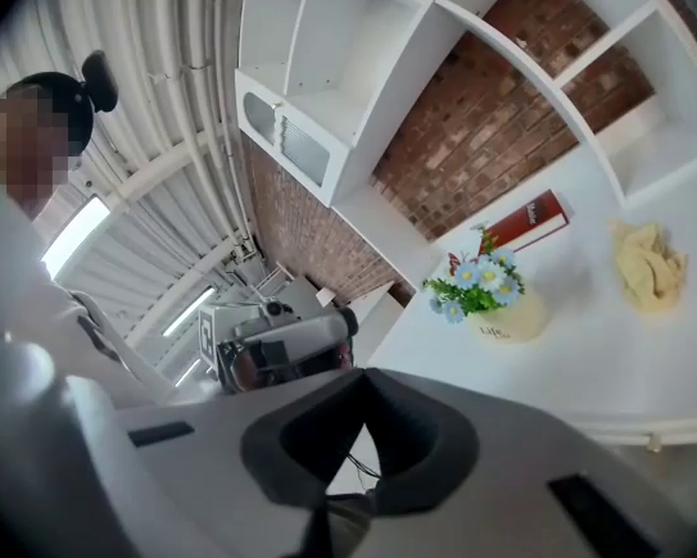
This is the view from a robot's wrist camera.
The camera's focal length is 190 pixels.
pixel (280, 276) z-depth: 336 cm
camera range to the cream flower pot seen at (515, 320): 22 cm
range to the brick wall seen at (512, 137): 40 cm
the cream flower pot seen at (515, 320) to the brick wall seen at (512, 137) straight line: 60 cm
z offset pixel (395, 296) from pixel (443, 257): 73 cm
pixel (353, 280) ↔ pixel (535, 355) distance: 172 cm
